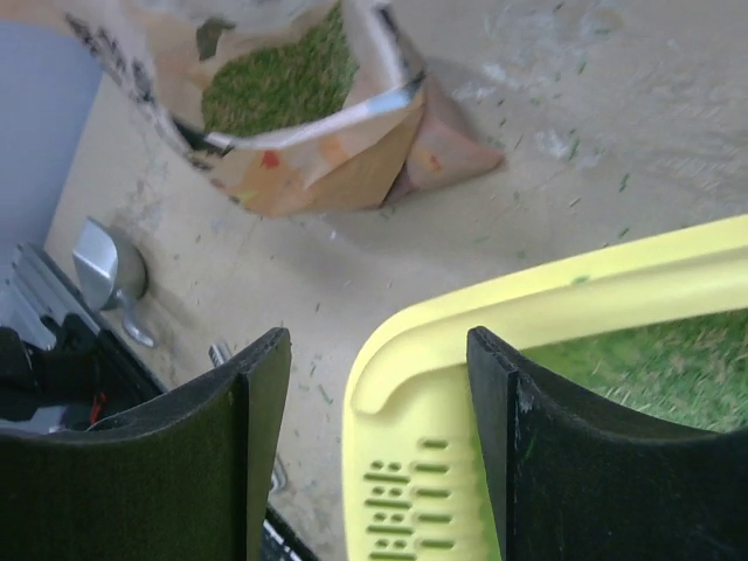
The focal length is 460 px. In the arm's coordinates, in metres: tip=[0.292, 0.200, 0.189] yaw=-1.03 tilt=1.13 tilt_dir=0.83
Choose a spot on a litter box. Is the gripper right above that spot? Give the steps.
Litter box: at (416, 505)
Going straight down, the gripper lands at: (457, 341)
Error right in the picture ≈ -0.033 m
Error up in the picture ≈ -0.080 m
Picture right, in the arm's axes = (cos(yaw), sin(yaw)) = (cos(-1.03), sin(-1.03)) = (0.515, -0.857)
Picture up, in the arm's axes = (-sin(yaw), cos(yaw)) = (0.857, 0.515)
Move = error right × picture right + error up × picture up = -0.033 × (0.515, -0.857) + (-0.080) × (0.857, 0.515) = (-0.086, -0.013) m
Goal = tip + move = (0.292, 0.200) + (-0.086, -0.013) = (0.206, 0.187) m
Length of the move = √((-0.086)² + (-0.013)²) = 0.087 m
Lined up (within 0.02 m)? 0.087 ≥ 0.02, so no
